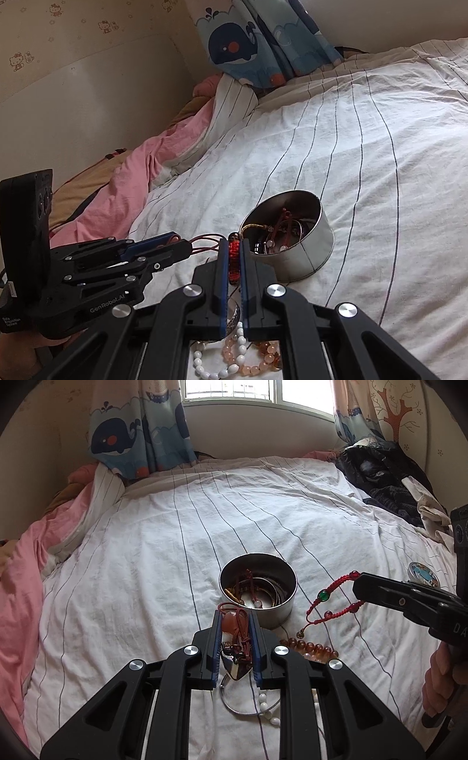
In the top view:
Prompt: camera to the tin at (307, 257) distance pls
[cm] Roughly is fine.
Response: roughly 21 centimeters

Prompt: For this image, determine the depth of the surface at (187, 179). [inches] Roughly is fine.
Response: roughly 24 inches

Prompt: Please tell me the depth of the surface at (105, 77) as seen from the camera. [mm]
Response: roughly 884 millimeters

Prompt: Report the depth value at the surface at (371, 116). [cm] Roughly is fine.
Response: roughly 42 centimeters

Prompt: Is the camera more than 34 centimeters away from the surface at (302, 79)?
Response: yep

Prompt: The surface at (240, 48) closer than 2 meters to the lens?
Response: yep

